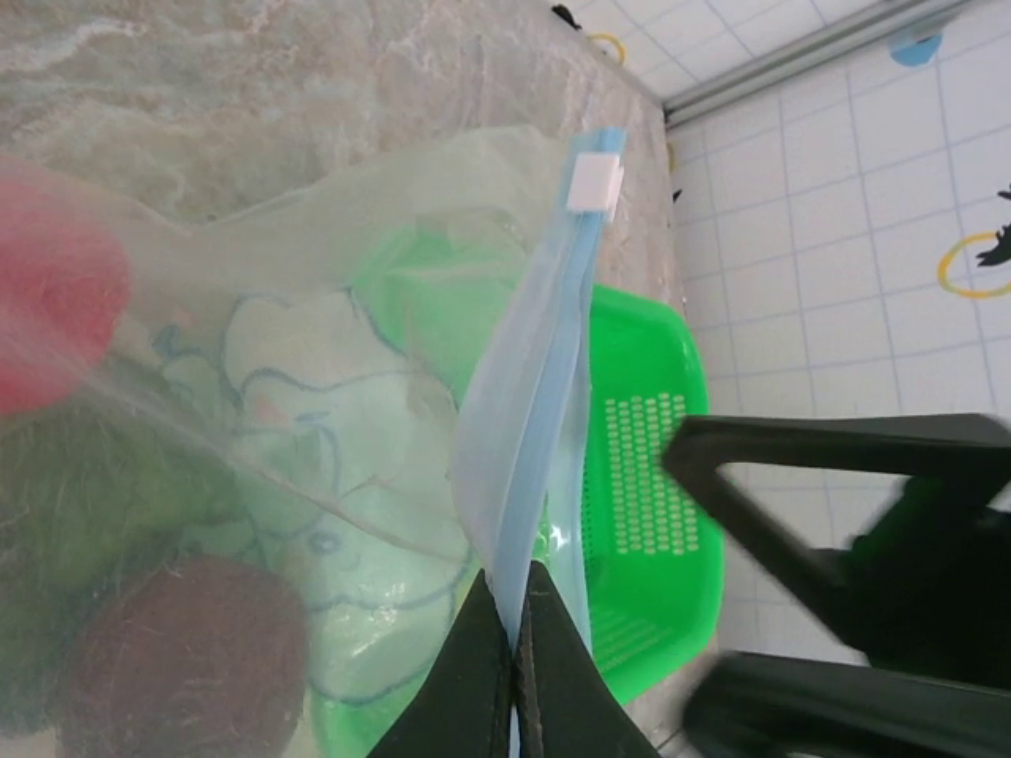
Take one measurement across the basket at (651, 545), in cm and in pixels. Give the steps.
Real size ~ 27.9 cm
Opposite edges: (653, 302), (653, 684)
Apparent size = 684 - 302 = 382 px
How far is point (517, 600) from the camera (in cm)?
7.8
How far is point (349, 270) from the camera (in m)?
0.378
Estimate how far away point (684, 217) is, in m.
0.844
